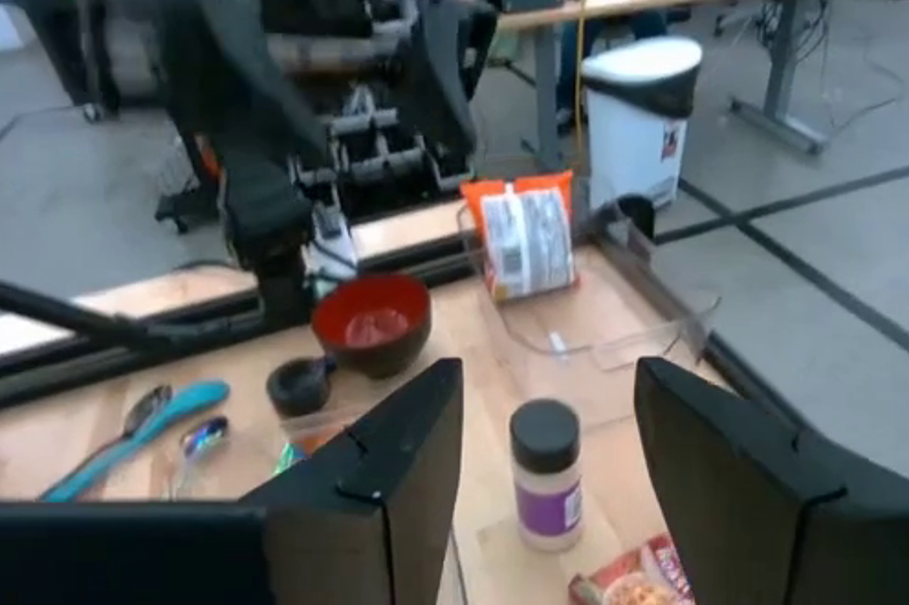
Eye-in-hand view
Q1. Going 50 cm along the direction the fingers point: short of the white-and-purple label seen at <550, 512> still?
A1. no

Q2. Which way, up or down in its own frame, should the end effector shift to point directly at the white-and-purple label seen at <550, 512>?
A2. down

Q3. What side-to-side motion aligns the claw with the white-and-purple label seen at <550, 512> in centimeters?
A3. right 2.9 cm

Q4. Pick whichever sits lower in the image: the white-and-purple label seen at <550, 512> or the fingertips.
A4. the white-and-purple label seen at <550, 512>

